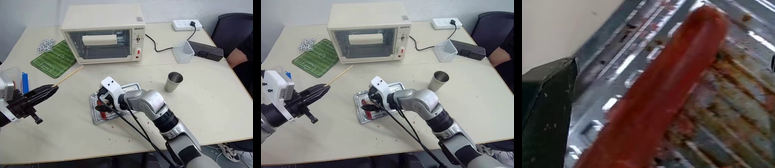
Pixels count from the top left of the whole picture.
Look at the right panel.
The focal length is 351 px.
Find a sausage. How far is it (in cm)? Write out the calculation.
Location: (640, 114)
Endpoints: (610, 113), (659, 146)
Apparent size = sqrt((659 - 610)**2 + (146 - 113)**2) = 59 px
True size ~ 2.3 cm
Distance from the camera = focal length * true size / apparent size = 351 * 2.3 / 59 = 13.7 cm
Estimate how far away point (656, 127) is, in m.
0.133
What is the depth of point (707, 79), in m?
0.139
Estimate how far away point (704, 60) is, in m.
0.138
